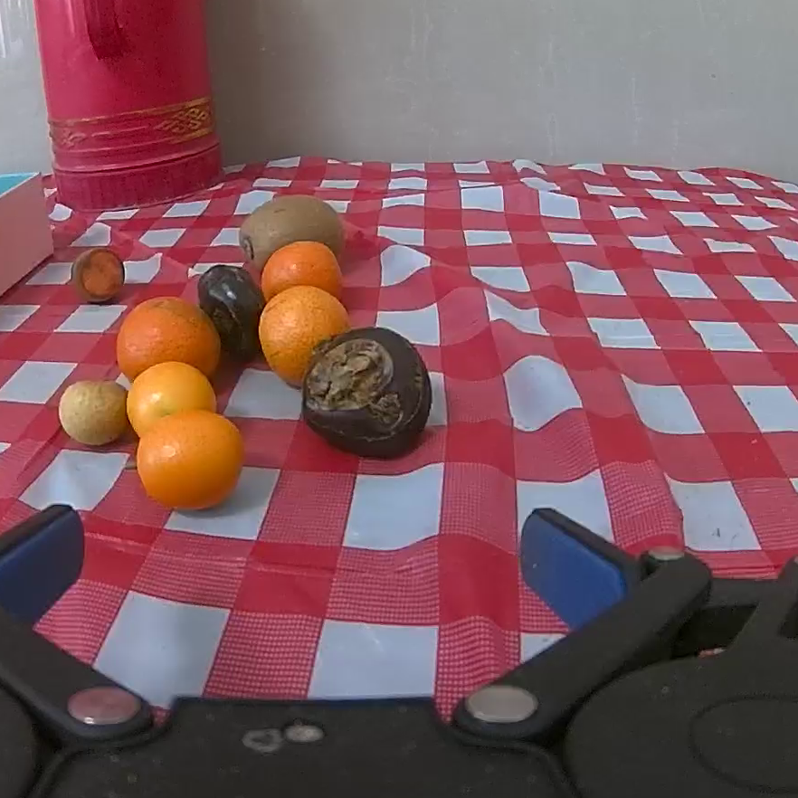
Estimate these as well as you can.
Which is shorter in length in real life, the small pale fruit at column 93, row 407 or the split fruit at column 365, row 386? The small pale fruit
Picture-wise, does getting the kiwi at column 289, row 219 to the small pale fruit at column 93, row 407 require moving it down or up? Down
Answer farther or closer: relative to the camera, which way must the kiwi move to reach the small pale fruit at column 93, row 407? Closer
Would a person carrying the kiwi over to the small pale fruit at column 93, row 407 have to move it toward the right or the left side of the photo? Left
